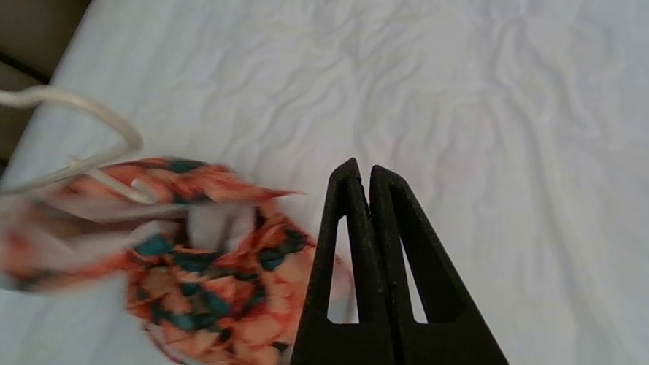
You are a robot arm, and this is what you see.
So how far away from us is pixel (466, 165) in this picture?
It's roughly 58.5 centimetres from the lens.

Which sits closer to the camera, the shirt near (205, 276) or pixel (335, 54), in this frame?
It looks like the shirt near (205, 276) is nearer.

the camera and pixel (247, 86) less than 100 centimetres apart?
Yes.

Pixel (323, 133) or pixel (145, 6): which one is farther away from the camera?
Pixel (145, 6) lies farther out.

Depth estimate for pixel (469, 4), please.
The camera is 65.4 centimetres from pixel (469, 4).

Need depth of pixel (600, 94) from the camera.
I'd estimate 56.1 centimetres.

